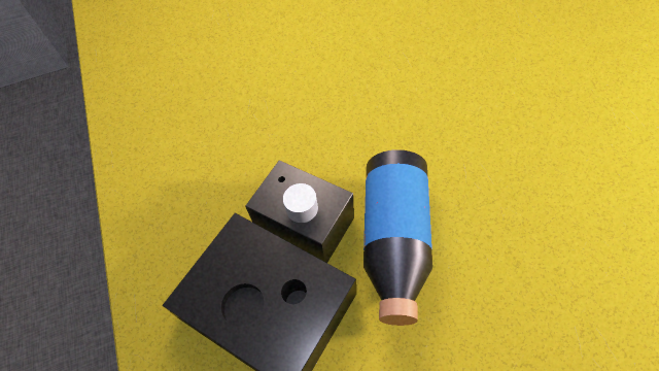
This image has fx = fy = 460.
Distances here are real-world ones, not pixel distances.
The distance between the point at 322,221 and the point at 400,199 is 6.7 centimeters.
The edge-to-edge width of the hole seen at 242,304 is 3.4 centimeters.
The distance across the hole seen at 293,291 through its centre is 2.1 centimeters.
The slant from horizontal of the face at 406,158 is 14°.
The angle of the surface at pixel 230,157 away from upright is 90°.
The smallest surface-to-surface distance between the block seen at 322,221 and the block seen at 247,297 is 0.6 centimeters.
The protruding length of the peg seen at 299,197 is 1.9 centimeters.
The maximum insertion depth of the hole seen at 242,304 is 0.9 centimeters.
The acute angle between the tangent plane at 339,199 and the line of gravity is 90°.
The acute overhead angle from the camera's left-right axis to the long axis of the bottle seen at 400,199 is 86°.
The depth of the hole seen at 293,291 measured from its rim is 2.8 centimeters.
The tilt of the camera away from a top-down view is 32°.
